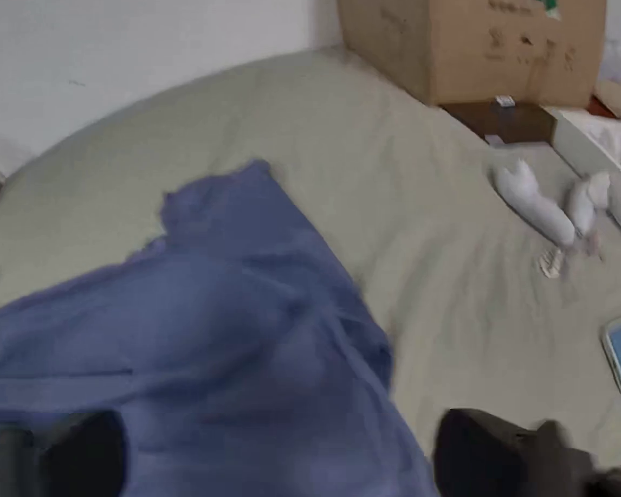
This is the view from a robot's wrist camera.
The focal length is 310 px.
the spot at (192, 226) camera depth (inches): 14.4
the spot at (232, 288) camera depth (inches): 10.7
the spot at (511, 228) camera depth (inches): 12.4
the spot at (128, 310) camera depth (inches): 11.4
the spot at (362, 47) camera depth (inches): 30.0
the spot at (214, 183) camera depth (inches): 16.4
